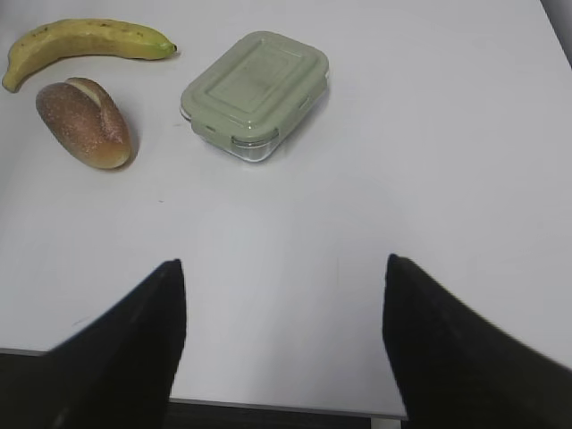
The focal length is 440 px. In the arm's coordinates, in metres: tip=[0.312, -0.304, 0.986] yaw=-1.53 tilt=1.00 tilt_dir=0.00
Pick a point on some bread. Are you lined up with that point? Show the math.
Bread: at (76, 107)
Spot straight below the gripper: (257, 407)
Offset right in the picture: about -0.167 m
Offset up in the picture: about 0.242 m
Picture right, in the arm's axes = (cos(yaw), sin(yaw)) = (cos(-1.53), sin(-1.53)) = (0.041, -0.999)
Picture up, in the arm's axes = (-sin(yaw), cos(yaw)) = (0.999, 0.041)
Move = offset right * picture right + offset up * picture up = -0.167 * (0.041, -0.999) + 0.242 * (0.999, 0.041) = (0.235, 0.177) m
Target = tip + move = (0.312, -0.304) + (0.235, 0.177) = (0.547, -0.127) m
Length of the move = sqrt(0.235^2 + 0.177^2) = 0.294 m
Lined up (within 0.02 m)? 0.294 >= 0.02, so no
